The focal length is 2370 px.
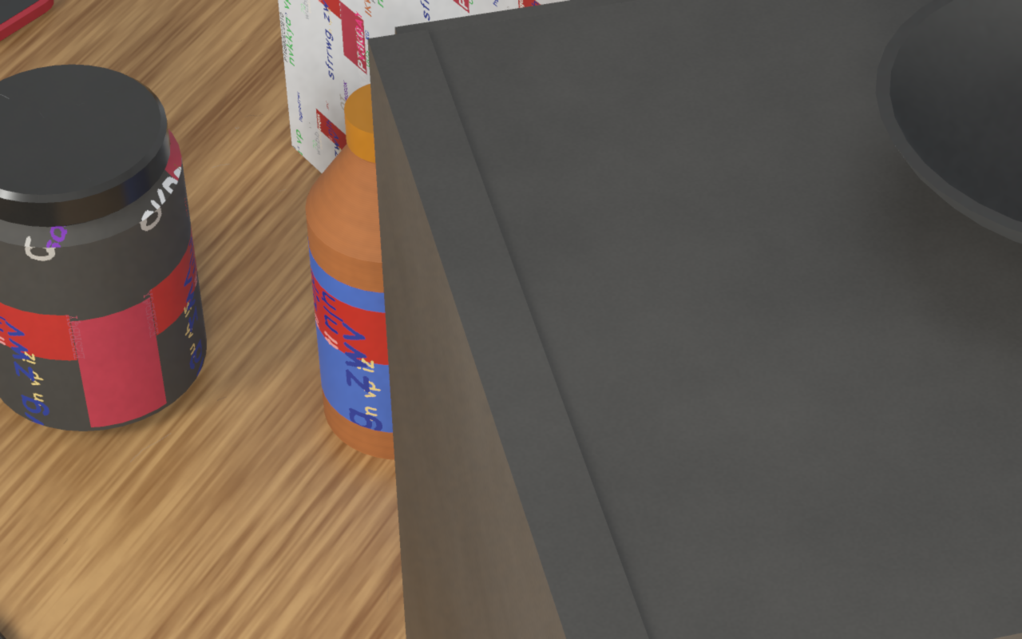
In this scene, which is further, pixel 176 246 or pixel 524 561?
pixel 176 246

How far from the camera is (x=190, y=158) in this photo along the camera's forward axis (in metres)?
1.029

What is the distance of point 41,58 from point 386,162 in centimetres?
55.9

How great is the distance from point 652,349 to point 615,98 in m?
0.082

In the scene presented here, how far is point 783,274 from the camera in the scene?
19.47 inches

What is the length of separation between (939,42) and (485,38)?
0.105 m

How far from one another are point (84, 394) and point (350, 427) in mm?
100

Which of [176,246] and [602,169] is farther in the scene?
[176,246]

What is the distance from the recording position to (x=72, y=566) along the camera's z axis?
0.861 meters

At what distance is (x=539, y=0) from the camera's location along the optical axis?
805 mm

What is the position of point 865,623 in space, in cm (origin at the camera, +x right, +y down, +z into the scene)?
(6.4, 5.5, 42.7)

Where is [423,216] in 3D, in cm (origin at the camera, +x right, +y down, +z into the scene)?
(-1.9, -2.2, 51.3)

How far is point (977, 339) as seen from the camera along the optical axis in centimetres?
48.0

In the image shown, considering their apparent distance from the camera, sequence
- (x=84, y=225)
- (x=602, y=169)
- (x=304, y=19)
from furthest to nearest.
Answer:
(x=304, y=19) → (x=84, y=225) → (x=602, y=169)

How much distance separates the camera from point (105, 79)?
34.44 inches

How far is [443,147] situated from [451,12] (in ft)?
1.126

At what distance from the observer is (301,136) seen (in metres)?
1.020

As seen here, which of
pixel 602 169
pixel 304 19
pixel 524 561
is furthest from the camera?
pixel 304 19

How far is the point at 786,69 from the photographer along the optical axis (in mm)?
545

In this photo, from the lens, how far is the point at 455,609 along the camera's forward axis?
1.892 ft

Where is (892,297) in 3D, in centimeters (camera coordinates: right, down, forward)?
(7.9, -0.5, 48.9)

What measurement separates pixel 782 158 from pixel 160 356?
0.421 meters

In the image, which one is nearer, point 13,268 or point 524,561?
point 524,561
